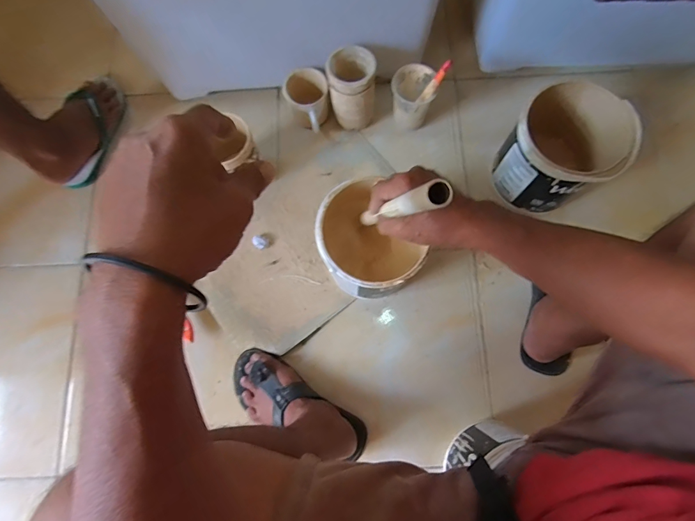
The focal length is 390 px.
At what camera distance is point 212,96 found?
874 millimetres

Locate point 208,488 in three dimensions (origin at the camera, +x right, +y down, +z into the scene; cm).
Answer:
(-9.3, 15.2, 25.9)

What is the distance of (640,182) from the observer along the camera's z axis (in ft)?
2.926

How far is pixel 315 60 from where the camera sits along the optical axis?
818 mm

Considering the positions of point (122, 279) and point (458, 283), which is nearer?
point (122, 279)

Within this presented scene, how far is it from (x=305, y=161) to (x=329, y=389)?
0.470m

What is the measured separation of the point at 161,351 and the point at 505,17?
2.943 feet

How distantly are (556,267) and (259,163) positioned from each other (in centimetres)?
29.7

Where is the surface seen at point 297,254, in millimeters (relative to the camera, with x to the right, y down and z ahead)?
(-101, -12, 793)

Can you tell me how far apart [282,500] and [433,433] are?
18.85 inches

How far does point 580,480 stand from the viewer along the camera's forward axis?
1.116ft

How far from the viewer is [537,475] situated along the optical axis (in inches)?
14.17

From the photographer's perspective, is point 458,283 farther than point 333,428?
Yes

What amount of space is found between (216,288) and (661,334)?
693mm

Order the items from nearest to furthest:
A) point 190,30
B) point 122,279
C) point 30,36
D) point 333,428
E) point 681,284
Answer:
point 122,279 < point 681,284 < point 333,428 < point 190,30 < point 30,36

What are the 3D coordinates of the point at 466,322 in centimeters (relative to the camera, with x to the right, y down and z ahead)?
(23.1, 12.0, 75.3)

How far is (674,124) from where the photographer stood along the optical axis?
2.667 ft

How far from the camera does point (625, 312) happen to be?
0.345 m

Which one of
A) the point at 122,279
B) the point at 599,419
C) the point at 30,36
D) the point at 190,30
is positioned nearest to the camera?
the point at 122,279

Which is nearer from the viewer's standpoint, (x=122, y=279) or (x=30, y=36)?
(x=122, y=279)

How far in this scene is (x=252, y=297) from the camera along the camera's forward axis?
29.95 inches

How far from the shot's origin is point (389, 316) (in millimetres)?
757

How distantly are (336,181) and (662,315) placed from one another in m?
0.610
